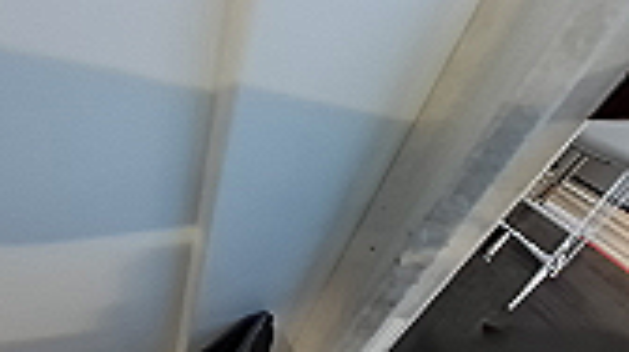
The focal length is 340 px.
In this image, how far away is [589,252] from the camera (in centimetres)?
204.5

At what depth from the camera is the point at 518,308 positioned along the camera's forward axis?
1.528 meters

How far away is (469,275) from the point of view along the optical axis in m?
1.632

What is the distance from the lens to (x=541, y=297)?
1623mm

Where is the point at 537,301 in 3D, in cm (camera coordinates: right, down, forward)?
(108.9, 55.7, 159.9)

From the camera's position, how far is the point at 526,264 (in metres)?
1.803

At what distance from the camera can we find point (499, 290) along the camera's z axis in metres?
1.599

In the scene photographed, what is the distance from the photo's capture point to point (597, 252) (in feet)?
6.764

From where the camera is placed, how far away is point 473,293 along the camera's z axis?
1.540m

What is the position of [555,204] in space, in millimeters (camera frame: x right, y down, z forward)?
(1322, 101, 1794)

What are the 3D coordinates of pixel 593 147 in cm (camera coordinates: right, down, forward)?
(105.7, -14.0, 124.3)

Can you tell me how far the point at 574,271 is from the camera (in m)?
1.852
